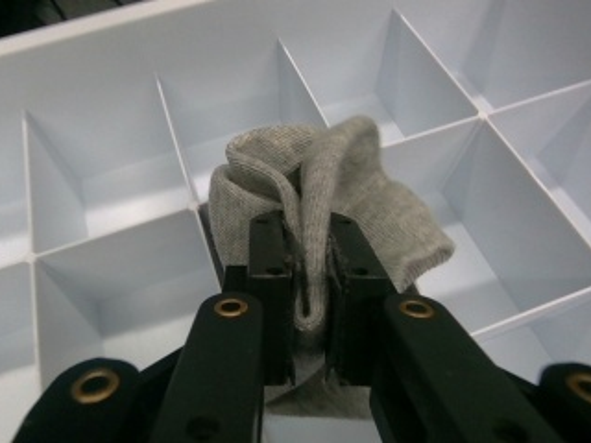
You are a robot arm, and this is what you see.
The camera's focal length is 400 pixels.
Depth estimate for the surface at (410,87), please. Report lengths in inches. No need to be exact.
10 inches

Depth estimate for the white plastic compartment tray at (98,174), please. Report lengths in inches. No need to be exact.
10 inches

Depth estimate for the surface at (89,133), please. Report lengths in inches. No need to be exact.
9 inches

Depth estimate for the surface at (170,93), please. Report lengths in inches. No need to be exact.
9 inches

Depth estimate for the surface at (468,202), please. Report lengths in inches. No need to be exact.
10 inches

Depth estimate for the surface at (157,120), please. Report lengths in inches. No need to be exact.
10 inches

